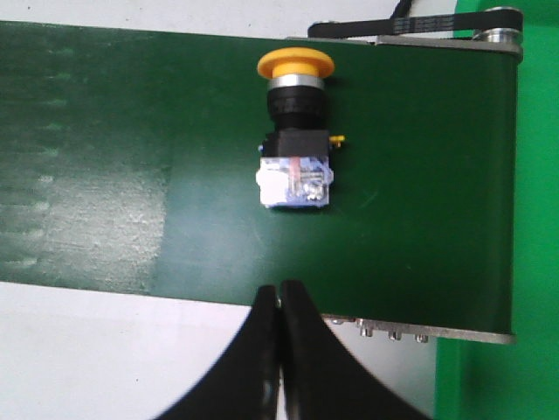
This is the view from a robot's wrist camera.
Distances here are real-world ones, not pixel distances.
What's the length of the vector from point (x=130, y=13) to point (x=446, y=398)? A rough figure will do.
335 millimetres
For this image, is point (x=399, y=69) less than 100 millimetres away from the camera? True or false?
false
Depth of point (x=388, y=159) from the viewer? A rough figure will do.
230 millimetres
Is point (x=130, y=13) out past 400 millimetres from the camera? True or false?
false
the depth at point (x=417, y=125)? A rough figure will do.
233 millimetres
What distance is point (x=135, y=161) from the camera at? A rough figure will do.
235 millimetres
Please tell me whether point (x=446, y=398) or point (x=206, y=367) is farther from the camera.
point (x=206, y=367)
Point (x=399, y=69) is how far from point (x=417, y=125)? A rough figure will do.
33 millimetres
